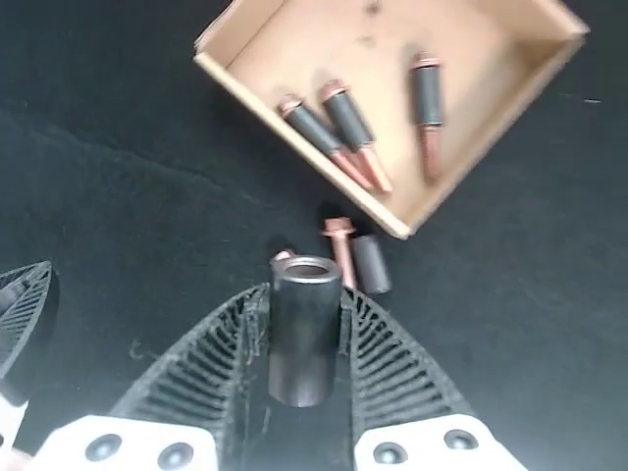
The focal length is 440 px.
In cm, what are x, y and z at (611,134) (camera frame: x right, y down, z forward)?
(19.3, -6.0, 28.5)

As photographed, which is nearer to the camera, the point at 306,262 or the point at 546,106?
the point at 306,262

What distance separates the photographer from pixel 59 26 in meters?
0.293

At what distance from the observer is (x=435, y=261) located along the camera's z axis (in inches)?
11.27

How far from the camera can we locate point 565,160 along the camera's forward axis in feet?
0.936

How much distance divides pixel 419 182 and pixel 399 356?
0.643ft

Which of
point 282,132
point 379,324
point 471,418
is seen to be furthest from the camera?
point 282,132

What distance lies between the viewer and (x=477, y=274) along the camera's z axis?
0.286m

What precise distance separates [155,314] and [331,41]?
0.207m

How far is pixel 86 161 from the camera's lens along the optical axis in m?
0.291

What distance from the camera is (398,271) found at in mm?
287

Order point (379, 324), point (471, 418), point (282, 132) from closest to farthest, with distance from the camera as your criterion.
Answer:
point (471, 418) → point (379, 324) → point (282, 132)

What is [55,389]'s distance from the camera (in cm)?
29.0

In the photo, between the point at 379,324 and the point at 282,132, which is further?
the point at 282,132

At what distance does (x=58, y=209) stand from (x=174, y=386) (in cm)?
24.8

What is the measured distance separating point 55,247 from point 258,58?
17.9 cm

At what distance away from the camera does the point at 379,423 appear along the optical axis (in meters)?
0.082

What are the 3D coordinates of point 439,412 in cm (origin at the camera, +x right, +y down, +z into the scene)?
(2.5, 3.5, 8.5)

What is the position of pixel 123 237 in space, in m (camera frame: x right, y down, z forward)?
(-0.121, 0.006, 0.290)

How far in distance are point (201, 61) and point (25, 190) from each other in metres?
0.151

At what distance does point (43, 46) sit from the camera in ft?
0.961

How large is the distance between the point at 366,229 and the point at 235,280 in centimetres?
9.1

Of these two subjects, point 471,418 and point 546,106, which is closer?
point 471,418
